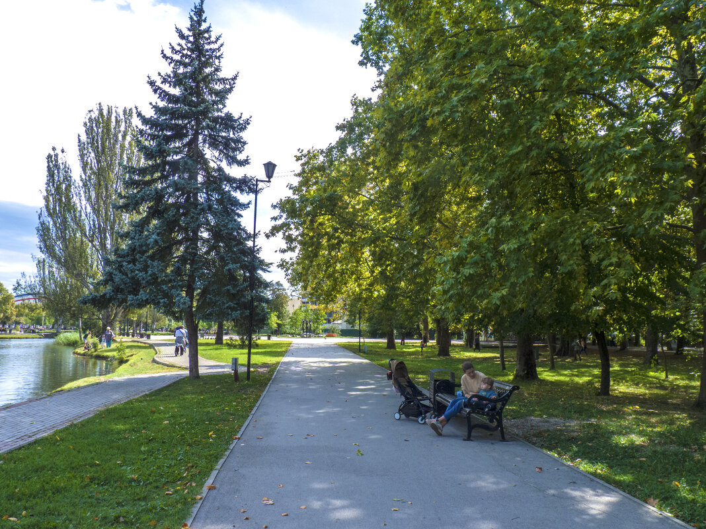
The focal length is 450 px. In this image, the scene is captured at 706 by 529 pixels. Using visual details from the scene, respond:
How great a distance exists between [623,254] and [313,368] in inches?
580

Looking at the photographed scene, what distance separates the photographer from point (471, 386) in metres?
8.01

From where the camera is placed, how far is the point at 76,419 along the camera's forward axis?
8773 millimetres

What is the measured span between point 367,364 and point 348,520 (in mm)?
17478

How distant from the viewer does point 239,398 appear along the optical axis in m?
11.6

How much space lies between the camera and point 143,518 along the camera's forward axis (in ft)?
13.9

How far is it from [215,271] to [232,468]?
9.95 meters

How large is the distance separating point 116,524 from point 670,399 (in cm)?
1440

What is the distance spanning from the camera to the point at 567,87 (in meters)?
7.30

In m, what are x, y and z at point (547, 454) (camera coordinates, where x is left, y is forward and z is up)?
(-2.88, 6.61, -2.80)

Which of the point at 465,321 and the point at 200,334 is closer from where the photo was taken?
the point at 465,321

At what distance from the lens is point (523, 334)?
570 inches

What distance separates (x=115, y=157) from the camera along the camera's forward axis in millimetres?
34750

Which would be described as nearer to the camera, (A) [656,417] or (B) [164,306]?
(A) [656,417]

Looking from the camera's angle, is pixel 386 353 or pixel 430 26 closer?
pixel 430 26

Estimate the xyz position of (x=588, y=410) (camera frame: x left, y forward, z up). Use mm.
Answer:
(-5496, 10438, -3407)

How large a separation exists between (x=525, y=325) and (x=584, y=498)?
9418mm

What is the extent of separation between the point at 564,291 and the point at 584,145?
435 cm

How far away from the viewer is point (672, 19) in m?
7.14

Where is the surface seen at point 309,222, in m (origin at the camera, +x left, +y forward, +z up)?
(1.64, 16.69, 1.58)

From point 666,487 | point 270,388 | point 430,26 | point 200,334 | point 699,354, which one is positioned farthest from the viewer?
point 200,334

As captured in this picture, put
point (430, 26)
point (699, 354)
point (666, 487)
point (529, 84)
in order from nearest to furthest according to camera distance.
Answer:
point (666, 487) → point (529, 84) → point (430, 26) → point (699, 354)

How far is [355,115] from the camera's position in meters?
16.7
